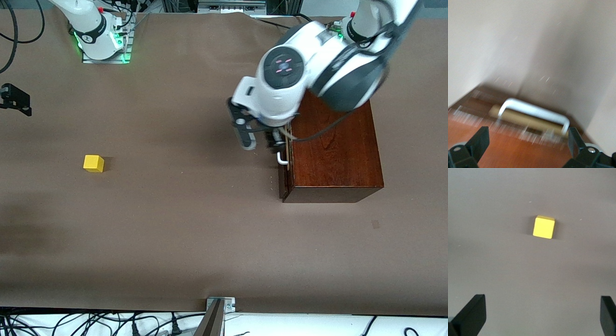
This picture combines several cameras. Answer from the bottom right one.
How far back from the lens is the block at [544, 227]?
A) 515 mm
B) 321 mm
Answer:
A)
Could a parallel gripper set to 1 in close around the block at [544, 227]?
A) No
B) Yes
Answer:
A)
